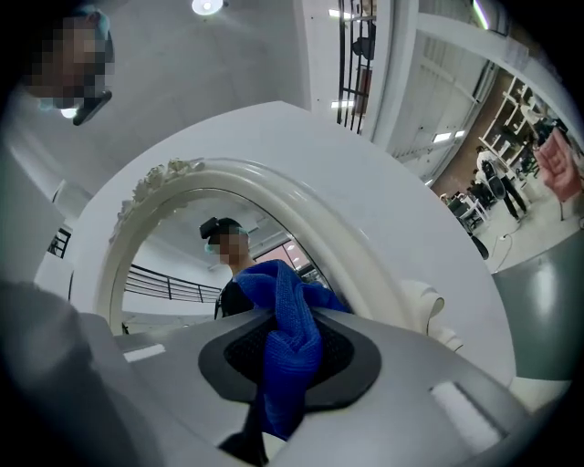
From where the picture was taken, the spot at pixel <276, 303> is about 90 mm away.
The distance from the camera to the blue knitted cloth located at <290, 302> comes out to 88 mm.
Taking depth into account, the spot at pixel <274, 114> and the spot at pixel <341, 294> are 603 mm apart.
Of the pair the spot at pixel <288, 287> and the spot at pixel <274, 114>, the one farther out is the spot at pixel <274, 114>.
Seen from the camera, the spot at pixel <388, 140> lies at a depth of 1648 mm.
